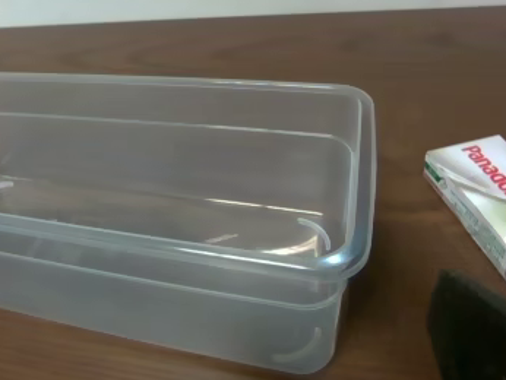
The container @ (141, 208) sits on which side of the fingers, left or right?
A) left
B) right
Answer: A
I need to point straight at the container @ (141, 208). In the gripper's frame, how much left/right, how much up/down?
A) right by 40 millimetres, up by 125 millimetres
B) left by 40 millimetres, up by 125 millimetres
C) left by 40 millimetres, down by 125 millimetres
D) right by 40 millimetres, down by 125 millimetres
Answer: C
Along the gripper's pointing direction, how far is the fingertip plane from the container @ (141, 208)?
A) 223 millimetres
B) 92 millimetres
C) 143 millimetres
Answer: A
